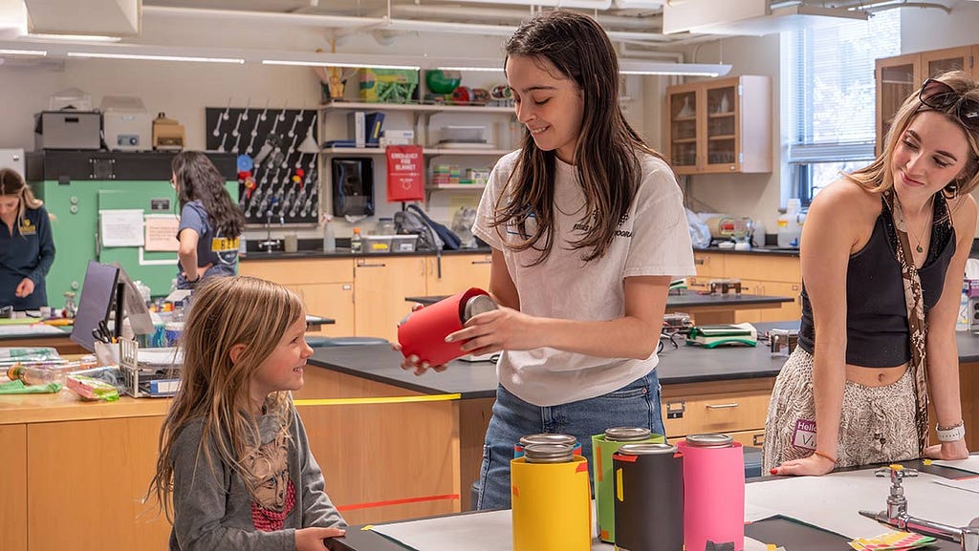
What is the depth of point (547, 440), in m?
1.496
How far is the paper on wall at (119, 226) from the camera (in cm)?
778.1
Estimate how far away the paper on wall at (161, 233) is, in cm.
791.4
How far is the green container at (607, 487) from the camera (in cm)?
153.2
